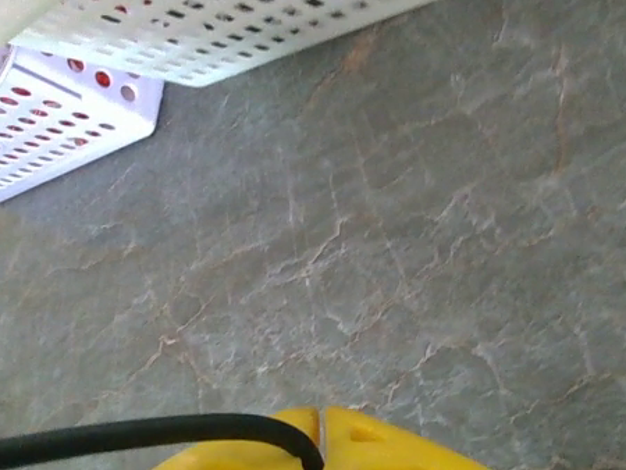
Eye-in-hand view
In camera coordinates, the point at (x=170, y=342) has a depth of 0.24 m.
The point at (x=370, y=125) lies at roughly 0.20 m from the camera.
A straight line from the point at (x=370, y=125) to the point at (x=418, y=41) would be 0.04 m long.
The z-distance from the camera to the point at (x=622, y=266) is 0.13 m.
In this photo, of the point at (x=274, y=244) and the point at (x=6, y=200), the more distant one is the point at (x=6, y=200).
